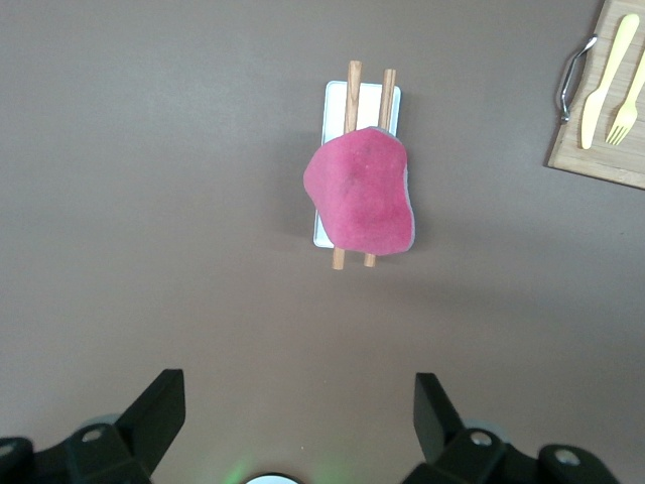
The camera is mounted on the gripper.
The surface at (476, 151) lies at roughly 0.574 m from the camera.
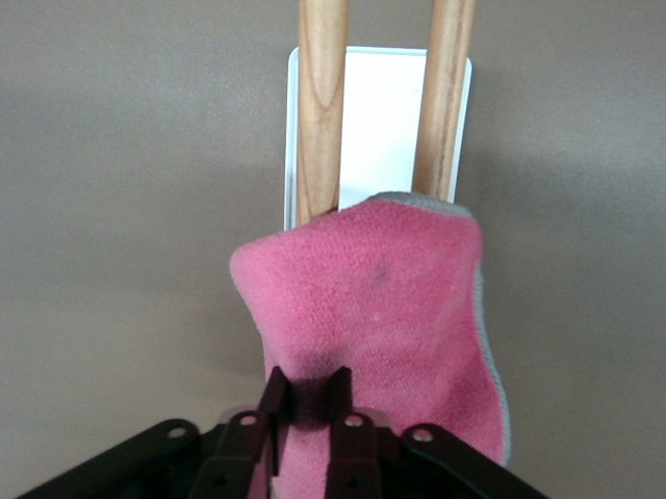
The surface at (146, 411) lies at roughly 0.324 m from the camera.
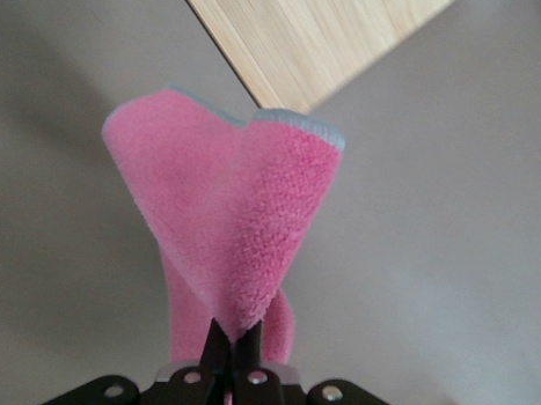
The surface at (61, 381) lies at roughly 0.517 m from the camera.
